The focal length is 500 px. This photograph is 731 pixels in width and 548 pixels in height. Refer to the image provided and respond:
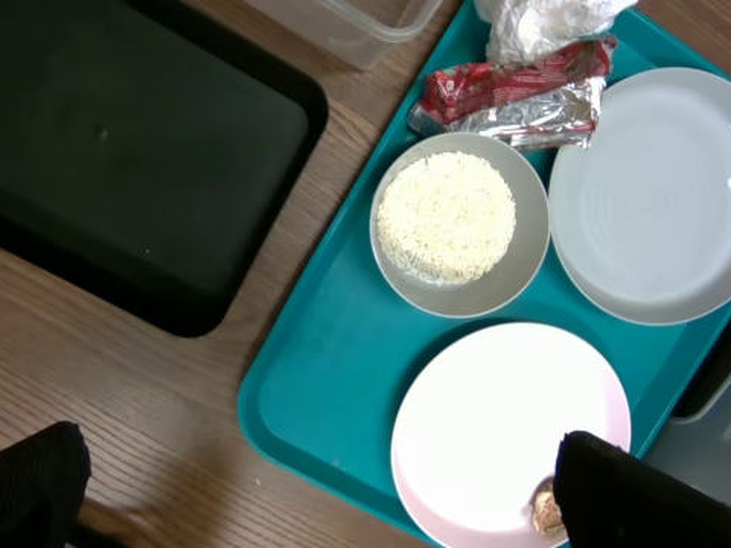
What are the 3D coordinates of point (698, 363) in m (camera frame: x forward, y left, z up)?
(0.406, -0.258, -0.069)

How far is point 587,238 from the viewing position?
0.390 meters

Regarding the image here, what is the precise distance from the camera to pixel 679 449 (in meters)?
0.390

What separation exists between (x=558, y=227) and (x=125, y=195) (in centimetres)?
31.6

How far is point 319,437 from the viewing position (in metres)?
0.374

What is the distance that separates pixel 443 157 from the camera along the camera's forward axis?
34.6 cm

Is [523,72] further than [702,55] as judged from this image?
No

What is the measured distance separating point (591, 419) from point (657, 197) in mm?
179

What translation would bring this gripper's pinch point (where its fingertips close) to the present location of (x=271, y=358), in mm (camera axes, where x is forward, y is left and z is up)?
(267, 60, -28)

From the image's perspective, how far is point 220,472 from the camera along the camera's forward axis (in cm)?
36.6

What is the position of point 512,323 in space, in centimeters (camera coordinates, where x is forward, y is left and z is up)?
(38.0, -10.9, -3.7)

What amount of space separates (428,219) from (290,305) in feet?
0.380

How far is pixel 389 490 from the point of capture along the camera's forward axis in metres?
0.390

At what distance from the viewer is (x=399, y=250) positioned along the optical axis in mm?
362

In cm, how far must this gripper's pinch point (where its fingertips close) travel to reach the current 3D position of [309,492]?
31.7

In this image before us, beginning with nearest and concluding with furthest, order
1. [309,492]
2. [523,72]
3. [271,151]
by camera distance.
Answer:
[523,72]
[271,151]
[309,492]

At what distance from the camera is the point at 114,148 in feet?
1.076

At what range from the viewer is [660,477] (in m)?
0.077

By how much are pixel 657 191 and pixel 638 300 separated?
0.279ft

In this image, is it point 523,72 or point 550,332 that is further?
point 550,332

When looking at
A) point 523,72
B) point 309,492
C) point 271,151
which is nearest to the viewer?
point 523,72

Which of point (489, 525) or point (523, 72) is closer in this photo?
point (523, 72)

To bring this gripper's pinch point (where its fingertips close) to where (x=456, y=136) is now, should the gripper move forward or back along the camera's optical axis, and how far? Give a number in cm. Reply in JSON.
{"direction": "forward", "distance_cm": 22.8}

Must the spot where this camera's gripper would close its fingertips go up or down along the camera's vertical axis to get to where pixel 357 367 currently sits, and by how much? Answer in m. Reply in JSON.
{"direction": "down", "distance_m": 0.036}

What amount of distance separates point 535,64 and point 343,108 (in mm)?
128

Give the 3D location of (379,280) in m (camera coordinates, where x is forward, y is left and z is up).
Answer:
(0.369, -0.010, -0.005)

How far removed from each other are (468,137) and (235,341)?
21.4 cm
